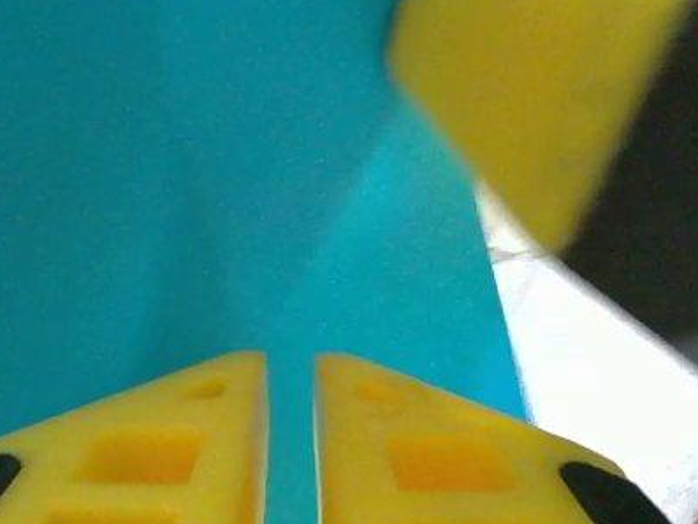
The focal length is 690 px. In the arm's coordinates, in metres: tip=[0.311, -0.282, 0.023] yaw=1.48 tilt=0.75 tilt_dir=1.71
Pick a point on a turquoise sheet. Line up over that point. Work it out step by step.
Turquoise sheet: pixel (81, 141)
Going straight down, the gripper lands at: (231, 346)
Offset right in the picture ≈ -0.020 m
Offset up in the picture ≈ 0.037 m
Picture right, in the arm's axes = (cos(yaw), sin(yaw)) = (cos(1.48), sin(1.48)) = (0.091, 0.996)
Picture up, in the arm's axes = (-sin(yaw), cos(yaw)) = (-0.996, 0.091)
Move = offset right × picture right + offset up × picture up = -0.020 × (0.091, 0.996) + 0.037 × (-0.996, 0.091) = (-0.039, -0.017) m
Goal = tip + move = (0.311, -0.282) + (-0.039, -0.017) = (0.272, -0.299) m
Length of the move = √((-0.039)² + (-0.017)²) = 0.043 m
Lined up already (within 0.02 m)? 0.043 ≥ 0.02, so no
